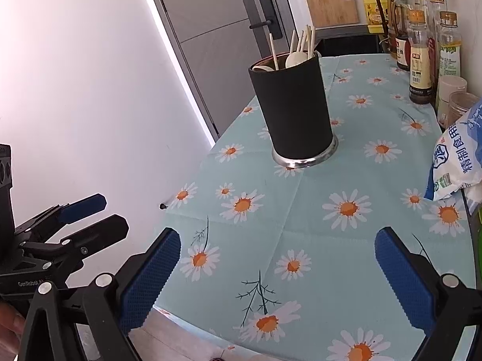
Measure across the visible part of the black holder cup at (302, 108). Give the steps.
True size: about 9.8 cm
Edges: (264, 117), (326, 103)
Apparent size = sqrt((326 - 264)^2 + (117 - 103)^2) = 64 px
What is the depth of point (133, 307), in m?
0.063
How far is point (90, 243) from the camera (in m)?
0.117
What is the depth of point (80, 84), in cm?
100.1
